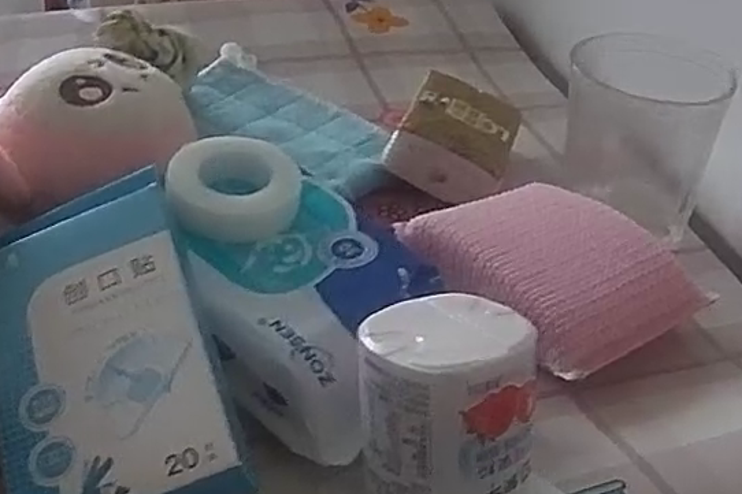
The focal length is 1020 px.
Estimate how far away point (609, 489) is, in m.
0.298
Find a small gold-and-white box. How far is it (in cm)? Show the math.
Position in the image: (452, 141)
Edge pixels: (403, 116), (508, 170)
Size in the image = sqrt((508 - 403)^2 + (170 - 116)^2) = 118 px
Physical size ≈ 5.3 cm
Depth = focal length * physical size / size in the image = 1020 * 5.3 / 118 = 45.8 cm
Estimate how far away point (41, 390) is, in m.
0.293
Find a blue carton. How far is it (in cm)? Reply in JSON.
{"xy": [111, 360], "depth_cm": 29.4}
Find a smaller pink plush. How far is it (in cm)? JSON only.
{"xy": [81, 127], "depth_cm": 36.8}
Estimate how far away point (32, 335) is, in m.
0.304
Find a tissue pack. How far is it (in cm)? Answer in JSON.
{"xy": [300, 334], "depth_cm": 31.6}
